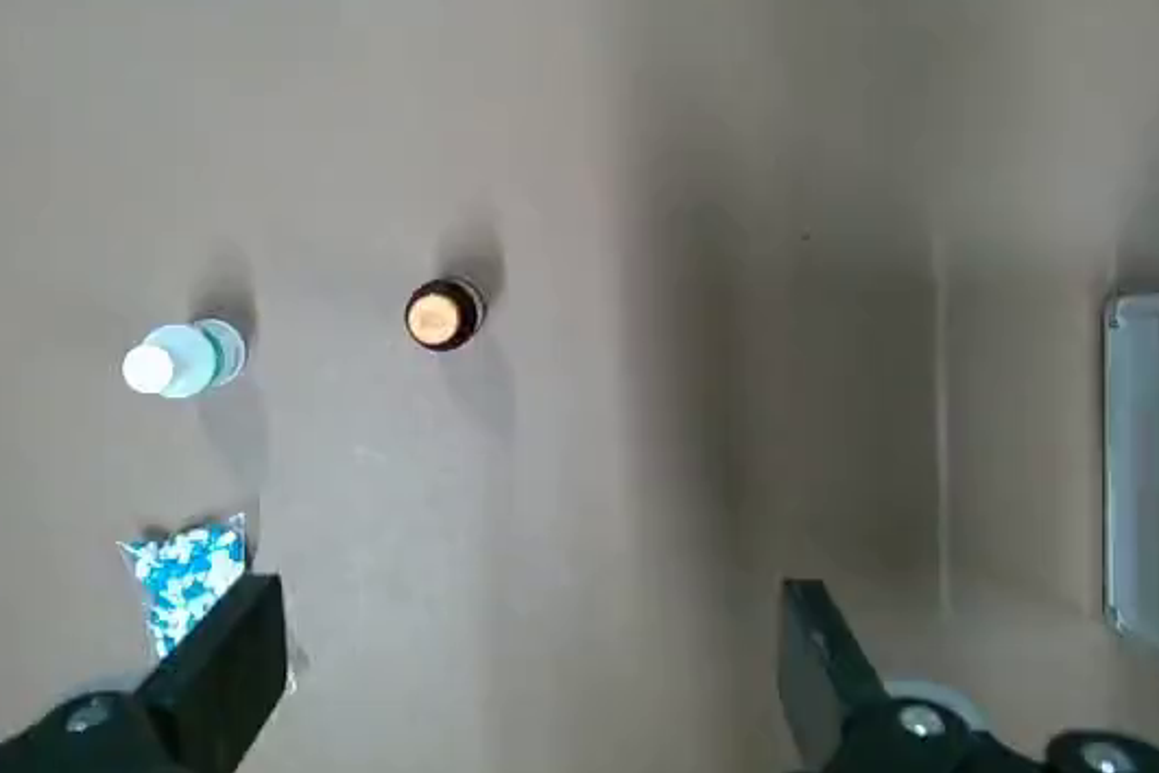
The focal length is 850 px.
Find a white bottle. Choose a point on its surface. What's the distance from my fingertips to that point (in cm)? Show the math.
Where the fingertips would meet: pixel (537, 592), depth: about 15.6 cm
White bottle: pixel (177, 361), depth: about 50.6 cm
Forward = object depth - fingertip depth = 50.6 - 15.6 = 35.0 cm
Right of the fingertips: about -23.4 cm
Down from the fingertips: about -2.4 cm
Total distance = sqrt(forward^2 + right^2 + down^2) = sqrt(35.0^2 + (-23.4)^2 + (-2.4)^2) = 42.2 cm
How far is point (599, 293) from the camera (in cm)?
60.0
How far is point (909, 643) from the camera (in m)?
0.62
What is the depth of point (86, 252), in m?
0.59
